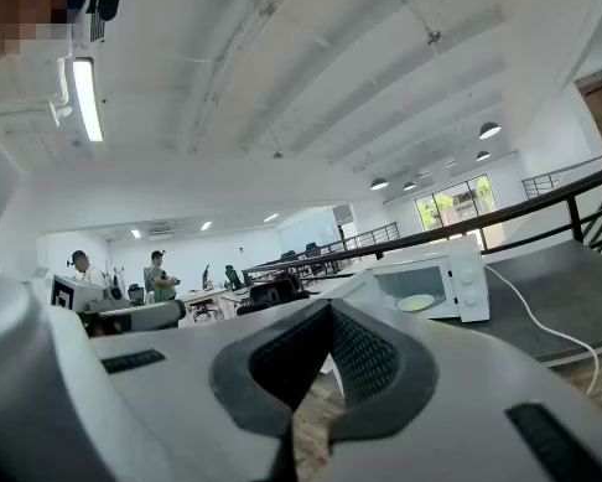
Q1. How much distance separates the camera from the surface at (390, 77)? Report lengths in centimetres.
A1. About 244.1cm

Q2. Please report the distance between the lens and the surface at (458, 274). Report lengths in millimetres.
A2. About 527mm

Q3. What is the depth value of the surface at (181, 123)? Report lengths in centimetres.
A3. About 287.3cm

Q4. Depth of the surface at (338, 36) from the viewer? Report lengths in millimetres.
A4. About 1704mm

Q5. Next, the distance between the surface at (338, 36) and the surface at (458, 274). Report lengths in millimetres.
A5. About 3273mm

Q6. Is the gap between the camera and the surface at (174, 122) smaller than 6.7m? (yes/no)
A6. Yes

